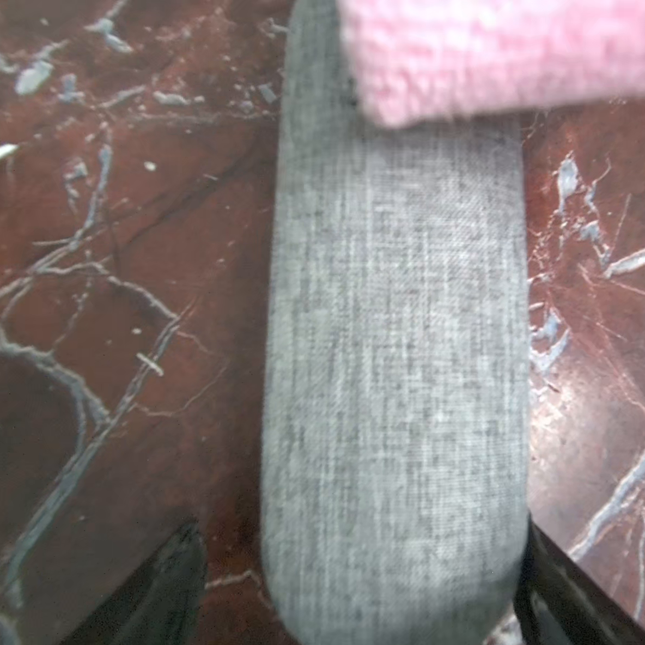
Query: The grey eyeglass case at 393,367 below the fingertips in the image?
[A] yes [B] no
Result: [B] no
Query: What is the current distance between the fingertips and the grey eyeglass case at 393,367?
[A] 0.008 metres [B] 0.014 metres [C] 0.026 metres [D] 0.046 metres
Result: [D] 0.046 metres
